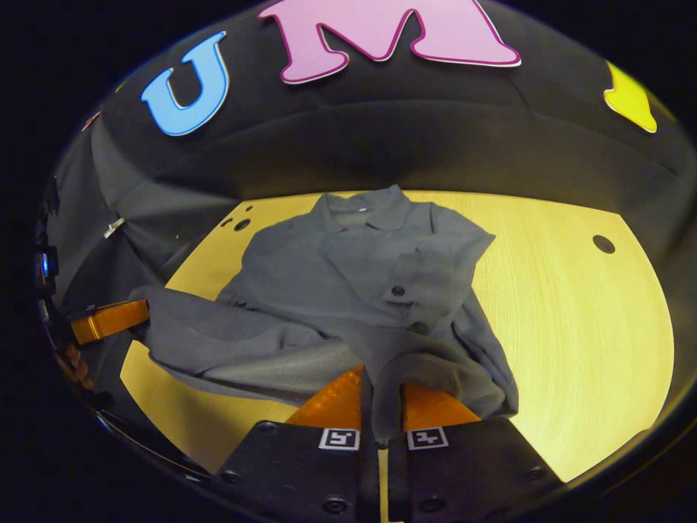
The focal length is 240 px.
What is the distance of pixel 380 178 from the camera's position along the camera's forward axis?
0.477 meters

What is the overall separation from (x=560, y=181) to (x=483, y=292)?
0.338 metres

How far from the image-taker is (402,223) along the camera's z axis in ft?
1.355

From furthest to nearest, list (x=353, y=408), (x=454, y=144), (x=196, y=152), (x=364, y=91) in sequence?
(x=196, y=152), (x=454, y=144), (x=364, y=91), (x=353, y=408)

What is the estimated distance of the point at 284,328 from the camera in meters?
0.279

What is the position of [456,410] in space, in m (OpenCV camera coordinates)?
(0.048, 0.079, 0.078)

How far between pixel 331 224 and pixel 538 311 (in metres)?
0.404

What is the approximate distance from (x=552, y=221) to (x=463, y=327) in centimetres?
33.3

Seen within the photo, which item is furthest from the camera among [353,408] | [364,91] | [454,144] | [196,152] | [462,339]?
[196,152]

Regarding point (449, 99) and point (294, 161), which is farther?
point (294, 161)

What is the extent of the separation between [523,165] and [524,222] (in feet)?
0.421

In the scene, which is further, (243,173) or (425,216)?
(243,173)

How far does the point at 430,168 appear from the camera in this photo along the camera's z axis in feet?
1.336

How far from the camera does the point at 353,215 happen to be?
47.0 cm

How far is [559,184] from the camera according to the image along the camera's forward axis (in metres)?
0.300

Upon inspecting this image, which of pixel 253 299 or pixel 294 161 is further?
pixel 294 161

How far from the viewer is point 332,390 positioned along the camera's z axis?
0.110 meters

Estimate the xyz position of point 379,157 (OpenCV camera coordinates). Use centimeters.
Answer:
(5.6, -23.4, 41.4)

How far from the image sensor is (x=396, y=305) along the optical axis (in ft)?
0.893

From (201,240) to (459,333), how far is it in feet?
3.134

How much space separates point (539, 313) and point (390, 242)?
10.18 inches

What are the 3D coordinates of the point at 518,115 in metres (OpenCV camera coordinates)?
(0.253, -0.267, 0.216)

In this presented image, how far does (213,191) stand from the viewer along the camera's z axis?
0.650 m
